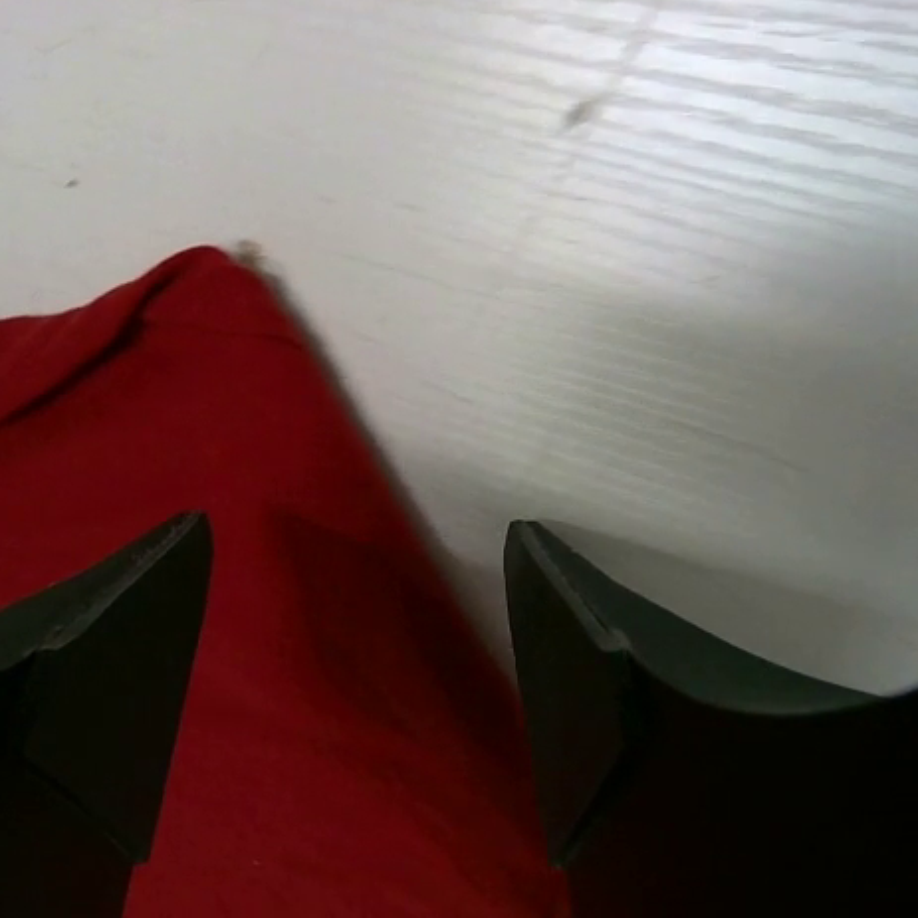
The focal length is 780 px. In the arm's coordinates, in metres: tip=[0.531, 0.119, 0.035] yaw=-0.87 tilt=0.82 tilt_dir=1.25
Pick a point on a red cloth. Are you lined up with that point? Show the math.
Red cloth: pixel (351, 778)
Where the gripper would land if lowered straight down: (396, 519)
Gap right in the image ~ -0.011 m
Gap up in the image ~ -0.065 m
Image right, in the arm's axes = (cos(yaw), sin(yaw)) = (cos(-0.87), sin(-0.87)) = (0.645, -0.764)
Image up, in the arm's axes = (-sin(yaw), cos(yaw)) = (0.764, 0.645)
Move = gap right * image right + gap up * image up = -0.011 * (0.645, -0.764) + (-0.065) * (0.764, 0.645) = (-0.057, -0.034) m
New position = tip + move = (0.531, 0.119) + (-0.057, -0.034) = (0.474, 0.085) m
Distance to move = sqrt((-0.057)**2 + (-0.034)**2) = 0.066 m
Lined up (within 0.02 m)? 0.066 >= 0.02, so no
